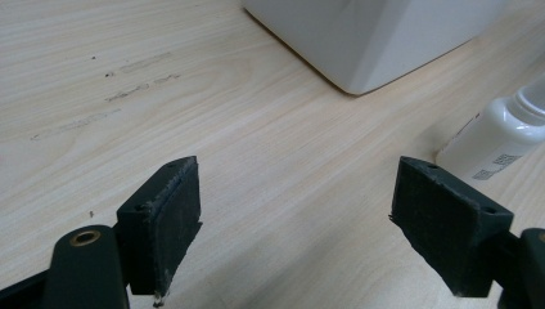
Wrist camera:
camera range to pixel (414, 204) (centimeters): 9
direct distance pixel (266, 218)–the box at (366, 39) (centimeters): 12
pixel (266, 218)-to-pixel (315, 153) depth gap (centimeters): 3
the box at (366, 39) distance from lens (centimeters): 17
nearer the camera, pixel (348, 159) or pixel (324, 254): pixel (324, 254)
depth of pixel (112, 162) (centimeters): 16
